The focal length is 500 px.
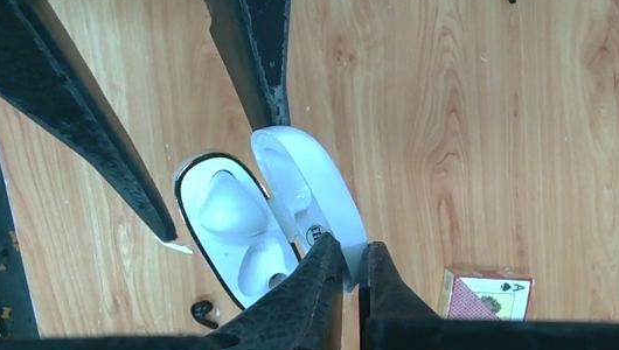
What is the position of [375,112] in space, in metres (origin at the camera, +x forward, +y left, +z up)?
(0.452, -0.061, 0.056)

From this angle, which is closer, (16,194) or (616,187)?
(16,194)

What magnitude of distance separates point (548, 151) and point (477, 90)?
4.08 inches

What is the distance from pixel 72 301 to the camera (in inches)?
16.82

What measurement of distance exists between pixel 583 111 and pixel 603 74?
0.147 feet

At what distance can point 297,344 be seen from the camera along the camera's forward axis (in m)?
0.071

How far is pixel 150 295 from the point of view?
438 millimetres

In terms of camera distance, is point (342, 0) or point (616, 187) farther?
point (616, 187)

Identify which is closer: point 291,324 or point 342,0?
point 291,324

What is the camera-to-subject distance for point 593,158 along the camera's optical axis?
499 mm

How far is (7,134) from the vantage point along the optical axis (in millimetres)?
404

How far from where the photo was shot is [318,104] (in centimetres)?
44.2

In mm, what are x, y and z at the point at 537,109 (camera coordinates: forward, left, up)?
(480, -229, 67)

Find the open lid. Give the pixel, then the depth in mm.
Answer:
[308,189], 136 mm

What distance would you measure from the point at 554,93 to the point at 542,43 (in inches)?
2.03

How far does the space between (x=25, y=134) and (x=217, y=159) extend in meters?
0.327

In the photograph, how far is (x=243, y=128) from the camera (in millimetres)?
434

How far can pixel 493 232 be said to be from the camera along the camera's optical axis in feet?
1.602
